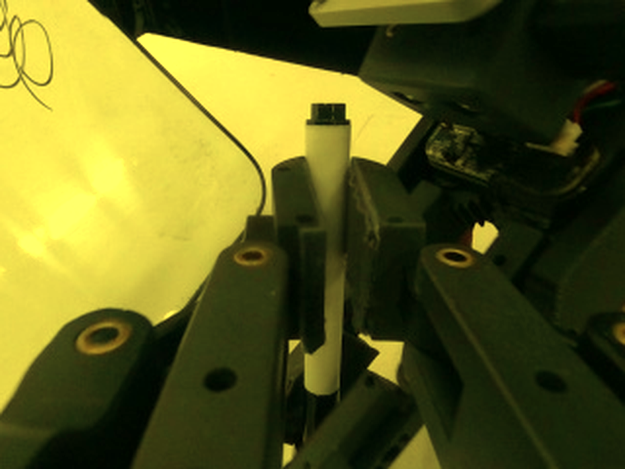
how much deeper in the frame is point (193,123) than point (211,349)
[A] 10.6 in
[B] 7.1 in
B
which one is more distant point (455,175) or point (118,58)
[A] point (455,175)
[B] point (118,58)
B
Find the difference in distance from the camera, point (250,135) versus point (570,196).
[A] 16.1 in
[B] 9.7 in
B
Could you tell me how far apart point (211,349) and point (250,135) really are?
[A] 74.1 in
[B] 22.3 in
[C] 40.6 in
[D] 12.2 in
D
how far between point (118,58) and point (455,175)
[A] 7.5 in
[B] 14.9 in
A
